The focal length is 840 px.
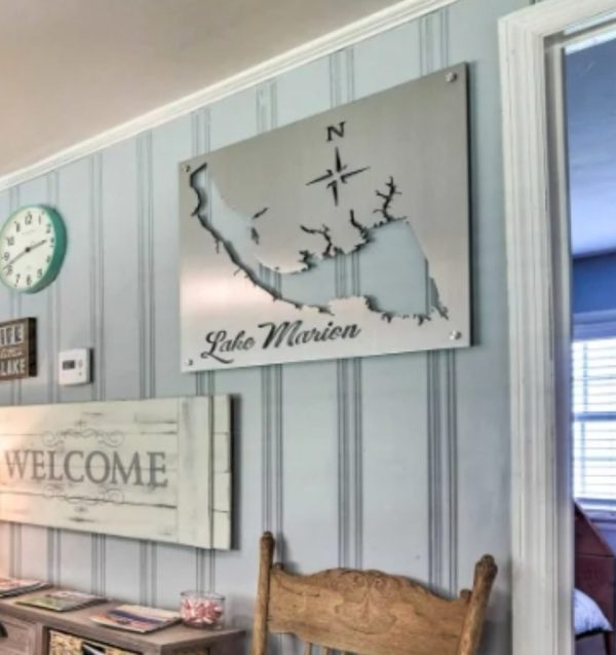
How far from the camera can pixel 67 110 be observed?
94.0 inches

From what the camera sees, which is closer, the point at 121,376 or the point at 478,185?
the point at 478,185

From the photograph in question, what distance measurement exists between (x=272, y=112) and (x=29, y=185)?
1152 mm

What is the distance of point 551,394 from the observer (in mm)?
1587

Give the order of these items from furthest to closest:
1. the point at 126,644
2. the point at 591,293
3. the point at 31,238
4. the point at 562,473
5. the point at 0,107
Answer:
1. the point at 591,293
2. the point at 31,238
3. the point at 0,107
4. the point at 126,644
5. the point at 562,473

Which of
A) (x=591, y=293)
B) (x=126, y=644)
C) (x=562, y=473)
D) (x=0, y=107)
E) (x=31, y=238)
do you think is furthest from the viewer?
(x=591, y=293)

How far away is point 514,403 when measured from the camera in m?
1.62

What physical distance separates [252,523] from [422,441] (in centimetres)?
55

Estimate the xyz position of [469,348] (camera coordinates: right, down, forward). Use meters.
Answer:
(0.33, 0.04, 1.71)

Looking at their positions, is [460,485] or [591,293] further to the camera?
[591,293]

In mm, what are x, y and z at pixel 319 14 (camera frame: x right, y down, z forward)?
(26, -697, 1869)

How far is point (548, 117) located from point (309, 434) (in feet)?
2.88

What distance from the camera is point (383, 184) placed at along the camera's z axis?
6.09 feet

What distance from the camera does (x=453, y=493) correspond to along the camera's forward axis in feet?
5.61

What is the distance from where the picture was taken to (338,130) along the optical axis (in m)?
1.96

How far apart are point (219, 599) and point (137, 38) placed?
1355mm

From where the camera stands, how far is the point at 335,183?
1949 millimetres

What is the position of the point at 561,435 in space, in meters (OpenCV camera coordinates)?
(0.48, 0.21, 1.60)

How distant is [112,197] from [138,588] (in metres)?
1.15

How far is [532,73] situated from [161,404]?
1.27m

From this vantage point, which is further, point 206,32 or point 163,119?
point 163,119

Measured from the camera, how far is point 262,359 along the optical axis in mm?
2072

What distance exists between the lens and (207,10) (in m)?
1.84
